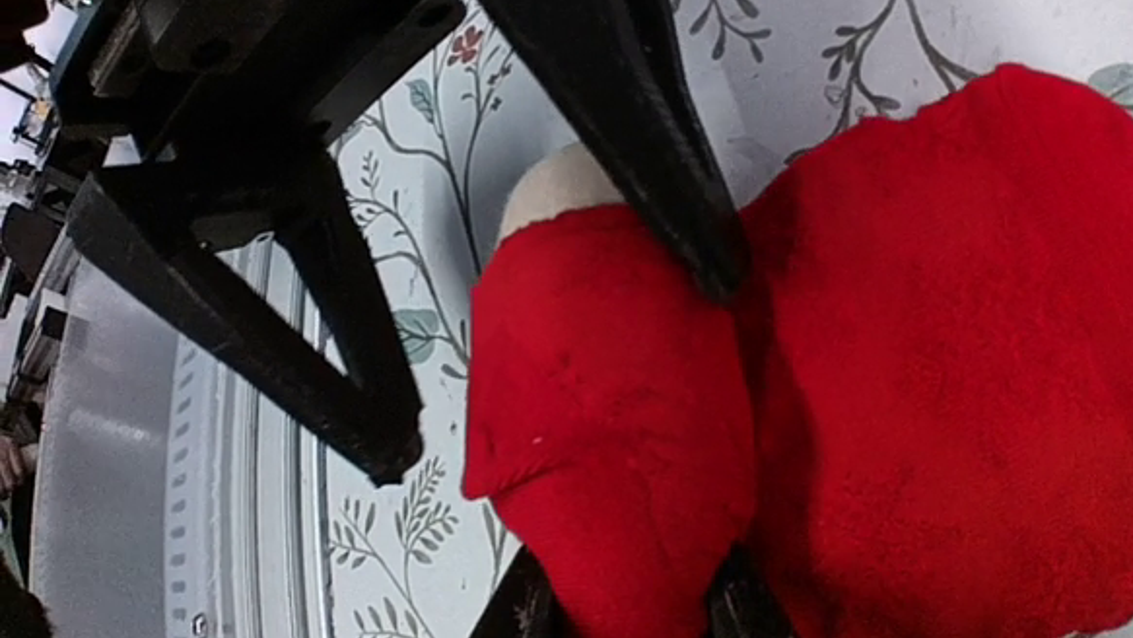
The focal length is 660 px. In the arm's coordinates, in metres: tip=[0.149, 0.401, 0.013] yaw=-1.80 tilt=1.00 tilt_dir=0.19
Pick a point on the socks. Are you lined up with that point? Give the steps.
Socks: at (622, 430)
Spot straight below the gripper: (633, 568)
Offset right in the picture ≈ 0.011 m
Offset up in the picture ≈ 0.019 m
Picture right, in the arm's axes = (cos(yaw), sin(yaw)) = (cos(-1.80), sin(-1.80)) = (-0.227, -0.974)
Picture up, in the arm's axes = (-sin(yaw), cos(yaw)) = (0.974, -0.227)
Move = offset right × picture right + offset up × picture up = 0.011 × (-0.227, -0.974) + 0.019 × (0.974, -0.227) = (0.016, -0.015) m
New position = tip + move = (0.149, 0.401) + (0.016, -0.015) = (0.165, 0.386) m
Distance to move = √(0.016² + (-0.015)²) = 0.022 m
Lined up (within 0.02 m)? 0.022 ≥ 0.02, so no
